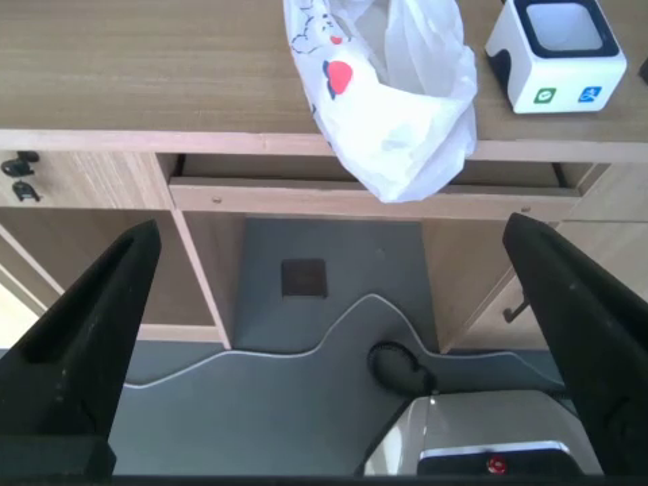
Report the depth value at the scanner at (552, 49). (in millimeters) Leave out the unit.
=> 443
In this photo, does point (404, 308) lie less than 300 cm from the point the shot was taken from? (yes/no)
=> yes
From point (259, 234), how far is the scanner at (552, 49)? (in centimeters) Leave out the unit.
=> 86.0
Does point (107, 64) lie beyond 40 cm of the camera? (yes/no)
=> yes
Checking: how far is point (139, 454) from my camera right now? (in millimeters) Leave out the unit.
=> 884
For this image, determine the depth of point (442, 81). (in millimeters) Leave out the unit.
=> 445
